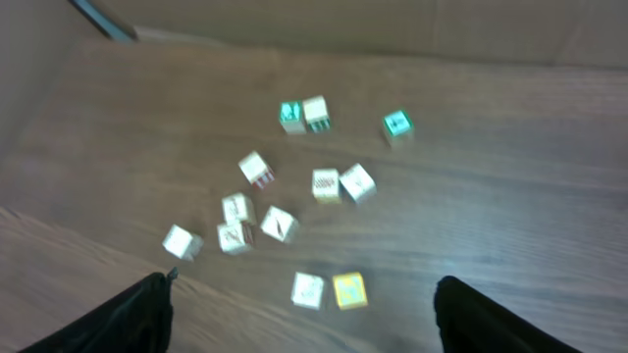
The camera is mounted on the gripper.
**Question:** Let's figure out how wide the yellow cube is. (in millimetres)
**Answer:** 30 mm

**Question:** How far off is the yellow cube from whoever took this picture? (in millimetres)
**Answer:** 333 mm

